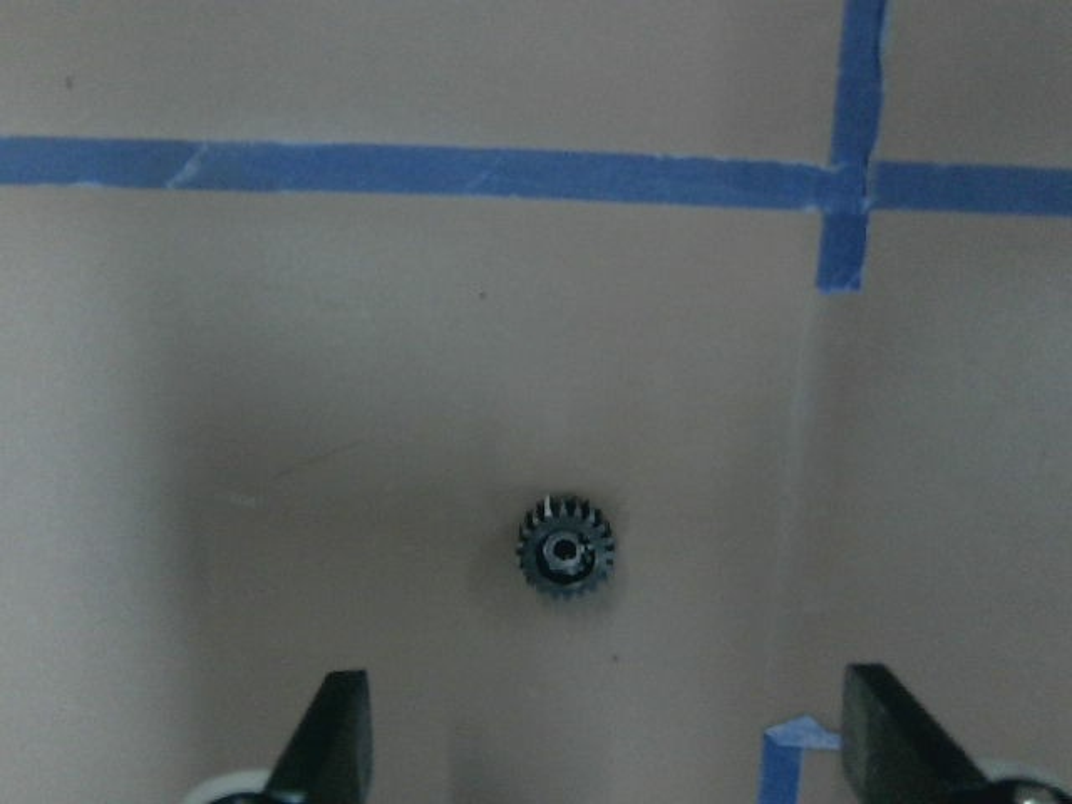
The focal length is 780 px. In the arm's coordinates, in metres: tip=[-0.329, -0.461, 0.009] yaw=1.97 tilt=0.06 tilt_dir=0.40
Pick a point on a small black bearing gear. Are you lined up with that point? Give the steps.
Small black bearing gear: pixel (566, 543)
Spot straight below the gripper: (594, 638)
Gap right in the picture ≈ -0.007 m
Gap up in the picture ≈ 0.026 m
Picture right, in the arm's axes = (cos(yaw), sin(yaw)) = (cos(1.97), sin(1.97)) = (-0.389, 0.921)
Picture up, in the arm's axes = (-sin(yaw), cos(yaw)) = (-0.921, -0.389)
Move = gap right × picture right + gap up × picture up = -0.007 × (-0.389, 0.921) + 0.026 × (-0.921, -0.389) = (-0.021, -0.017) m
New position = tip + move = (-0.329, -0.461) + (-0.021, -0.017) = (-0.350, -0.478) m
Length of the move = √((-0.021)² + (-0.017)²) = 0.027 m
Lined up (within 0.02 m)? 0.027 ≥ 0.02, so no
